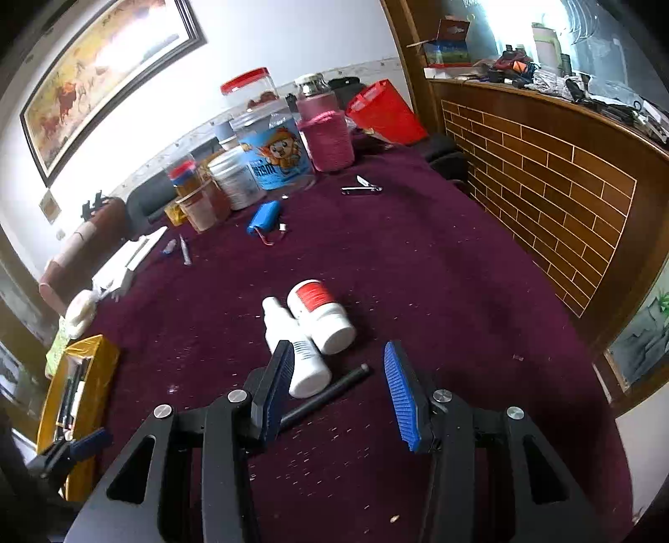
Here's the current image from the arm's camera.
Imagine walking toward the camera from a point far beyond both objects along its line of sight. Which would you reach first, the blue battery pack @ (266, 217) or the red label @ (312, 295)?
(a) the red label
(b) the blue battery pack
(b)
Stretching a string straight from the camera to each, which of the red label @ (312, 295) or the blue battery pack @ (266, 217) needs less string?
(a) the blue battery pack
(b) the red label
(b)
